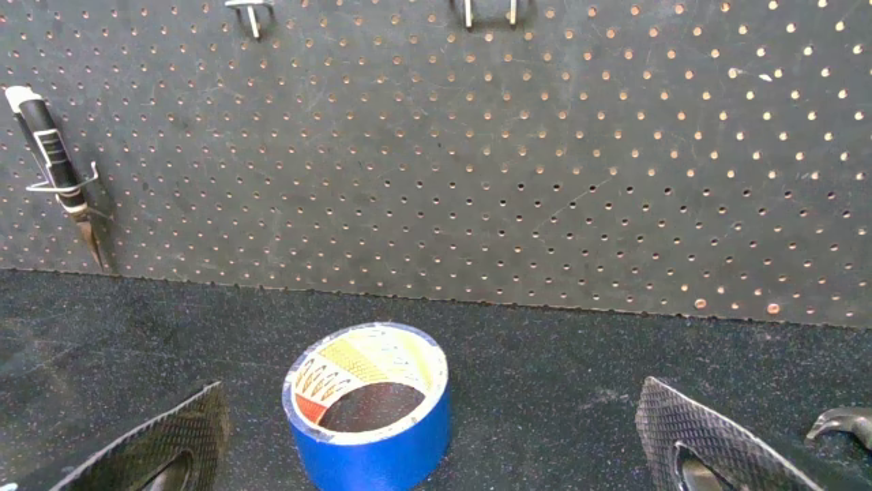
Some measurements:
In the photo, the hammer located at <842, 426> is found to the right of the gripper.
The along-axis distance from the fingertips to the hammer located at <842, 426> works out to 10.8 centimeters.
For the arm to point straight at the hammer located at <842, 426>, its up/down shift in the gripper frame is 13.6 centimeters down.
